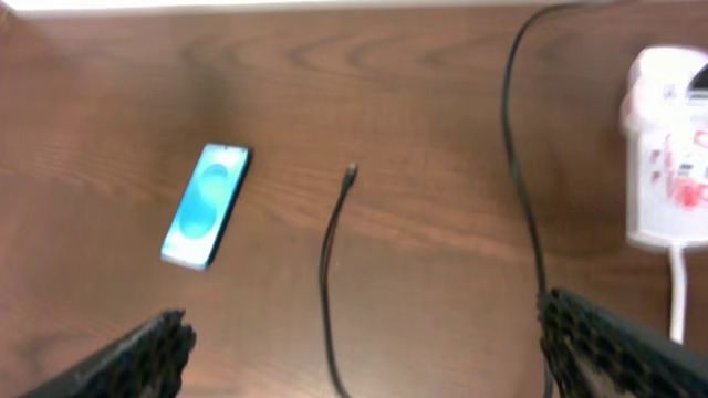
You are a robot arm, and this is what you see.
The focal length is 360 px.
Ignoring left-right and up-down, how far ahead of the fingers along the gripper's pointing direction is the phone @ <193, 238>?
299 mm
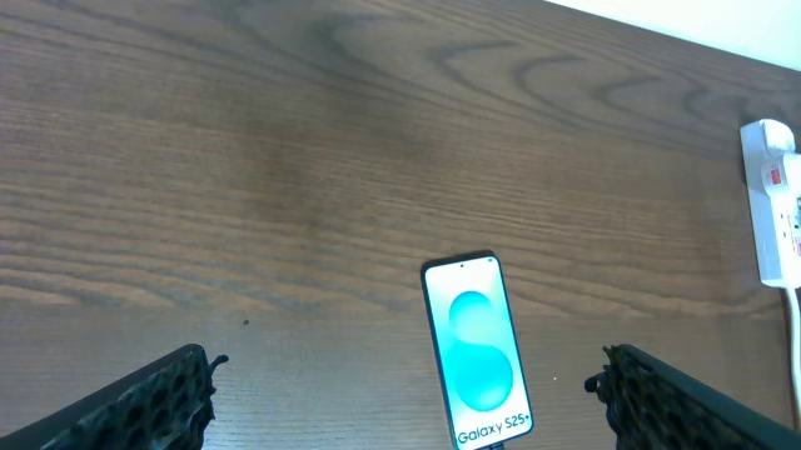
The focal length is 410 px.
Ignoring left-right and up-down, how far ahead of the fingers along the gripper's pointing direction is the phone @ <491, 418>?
165 mm
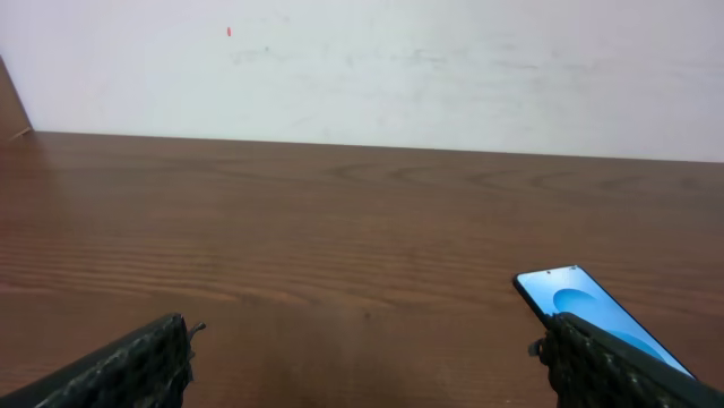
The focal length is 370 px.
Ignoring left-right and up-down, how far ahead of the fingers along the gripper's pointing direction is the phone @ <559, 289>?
194 mm
